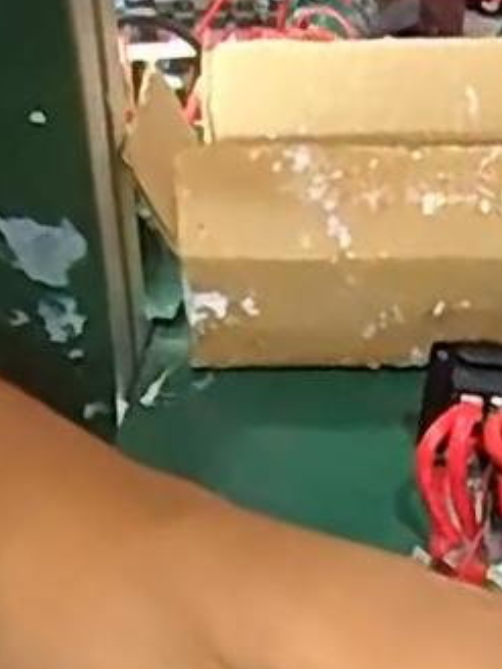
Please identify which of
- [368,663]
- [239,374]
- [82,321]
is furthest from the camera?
[239,374]

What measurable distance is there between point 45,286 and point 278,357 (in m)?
0.10

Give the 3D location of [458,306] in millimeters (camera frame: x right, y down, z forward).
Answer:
(76, -10, 422)

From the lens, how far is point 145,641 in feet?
0.91

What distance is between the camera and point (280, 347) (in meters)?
0.44

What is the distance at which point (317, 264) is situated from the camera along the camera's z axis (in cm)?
41.1

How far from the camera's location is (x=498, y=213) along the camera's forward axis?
1.337 feet

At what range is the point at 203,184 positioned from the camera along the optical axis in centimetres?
41.9

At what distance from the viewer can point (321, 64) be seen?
47.6 cm

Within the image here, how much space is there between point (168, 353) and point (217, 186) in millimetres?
75

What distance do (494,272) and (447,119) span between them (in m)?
0.09

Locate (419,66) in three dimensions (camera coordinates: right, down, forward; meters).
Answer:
(0.068, -0.108, 0.469)

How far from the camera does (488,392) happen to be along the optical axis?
366mm

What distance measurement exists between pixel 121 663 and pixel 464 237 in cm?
19.8

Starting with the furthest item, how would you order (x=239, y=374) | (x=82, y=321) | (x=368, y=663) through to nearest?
(x=239, y=374) > (x=82, y=321) > (x=368, y=663)

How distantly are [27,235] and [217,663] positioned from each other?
0.513 ft

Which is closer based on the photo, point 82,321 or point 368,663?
point 368,663

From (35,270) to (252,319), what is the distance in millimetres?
87

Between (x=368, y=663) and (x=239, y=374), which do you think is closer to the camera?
(x=368, y=663)

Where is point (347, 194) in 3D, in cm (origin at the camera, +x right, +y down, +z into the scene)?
(3.5, -4.9, 41.4)

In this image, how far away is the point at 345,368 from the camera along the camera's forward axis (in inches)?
17.37

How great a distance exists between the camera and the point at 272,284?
417 mm
